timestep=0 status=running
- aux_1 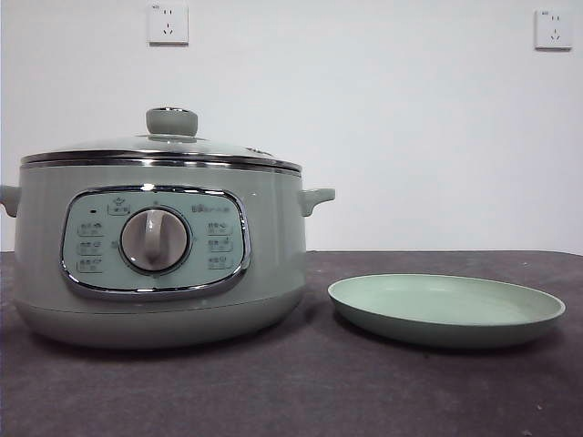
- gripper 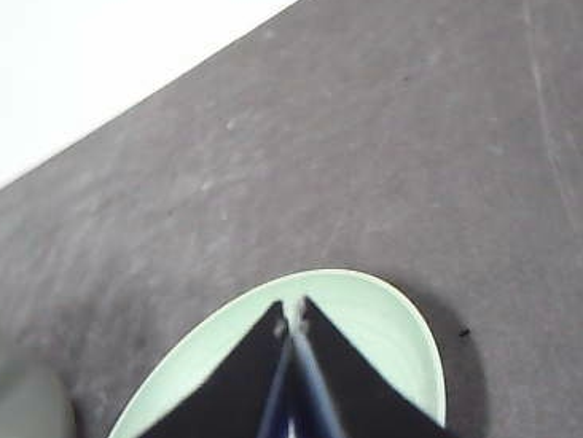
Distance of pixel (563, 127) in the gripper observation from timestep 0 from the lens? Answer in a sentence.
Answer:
The camera is separated from pixel (563, 127) in the gripper observation from timestep 0 by 38.9 centimeters.
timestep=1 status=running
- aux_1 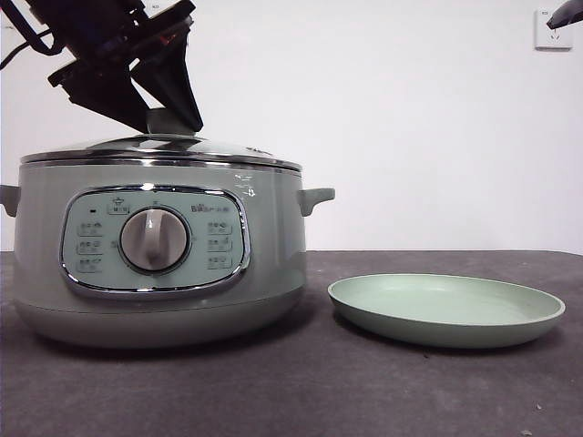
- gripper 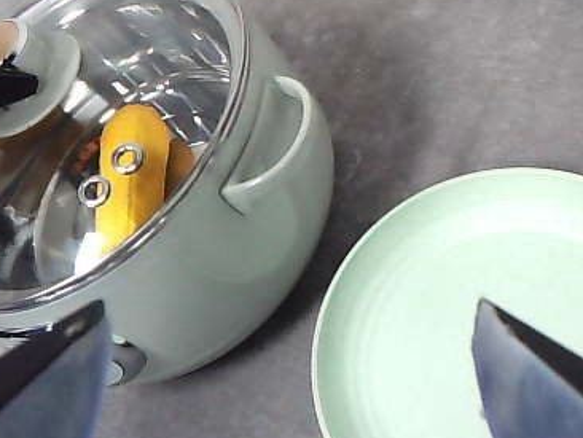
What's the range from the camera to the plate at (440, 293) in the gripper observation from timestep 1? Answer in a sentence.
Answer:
The estimated depth of the plate at (440, 293) in the gripper observation from timestep 1 from the camera is 40.5 centimeters.
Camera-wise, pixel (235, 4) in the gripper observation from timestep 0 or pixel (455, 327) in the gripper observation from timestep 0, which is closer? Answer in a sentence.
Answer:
Between pixel (235, 4) in the gripper observation from timestep 0 and pixel (455, 327) in the gripper observation from timestep 0, the lens is nearest to pixel (455, 327) in the gripper observation from timestep 0.
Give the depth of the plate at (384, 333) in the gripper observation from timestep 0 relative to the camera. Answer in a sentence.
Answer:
The estimated depth of the plate at (384, 333) in the gripper observation from timestep 0 from the camera is 34.9 centimeters.
